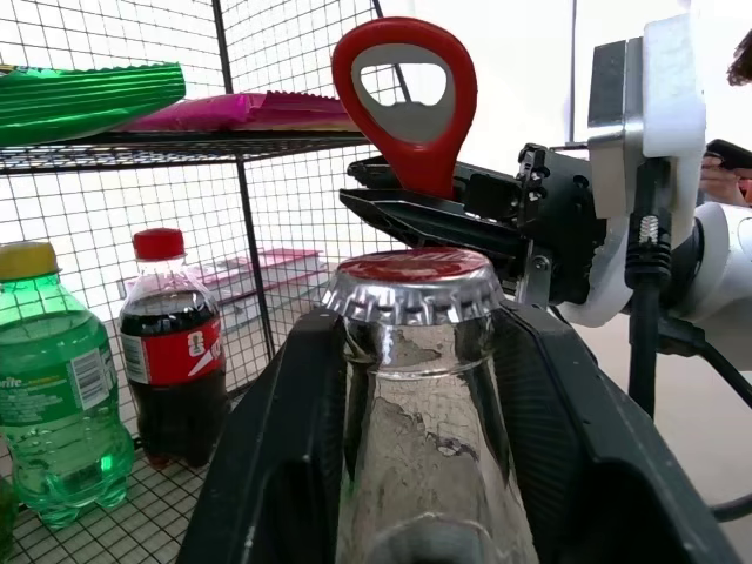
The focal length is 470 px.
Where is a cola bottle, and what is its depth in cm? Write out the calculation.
Position in the image: (170, 323)
Edges: (124, 354), (219, 343)
Span in the image = sqrt((219 - 124)^2 + (354 - 343)^2) = 96 px
Real span: about 6.1 cm
Distance = focal length * real span / span in the image = 470 * 6.1 / 96 = 29.9 cm
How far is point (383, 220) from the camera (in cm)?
17.7
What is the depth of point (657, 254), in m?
0.106
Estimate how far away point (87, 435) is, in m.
0.257
